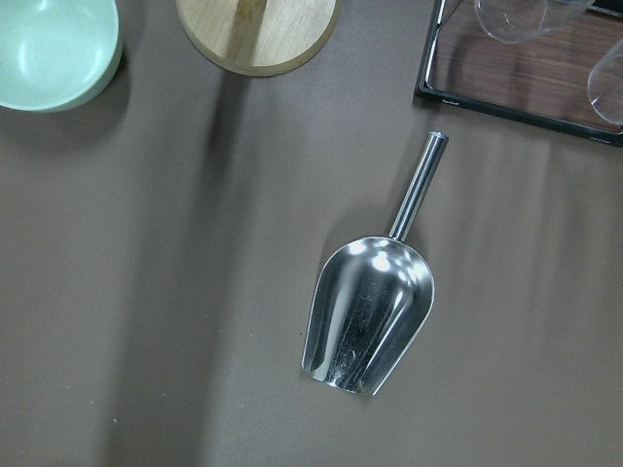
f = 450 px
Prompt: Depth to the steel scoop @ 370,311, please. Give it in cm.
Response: Roughly 39.1cm

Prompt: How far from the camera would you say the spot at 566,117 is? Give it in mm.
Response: Roughly 420mm

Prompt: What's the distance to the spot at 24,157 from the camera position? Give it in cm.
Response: Roughly 40.2cm

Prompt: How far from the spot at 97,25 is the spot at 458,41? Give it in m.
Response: Roughly 0.322m

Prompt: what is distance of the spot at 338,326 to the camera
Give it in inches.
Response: Roughly 15.5in

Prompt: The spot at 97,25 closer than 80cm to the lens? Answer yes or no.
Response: Yes

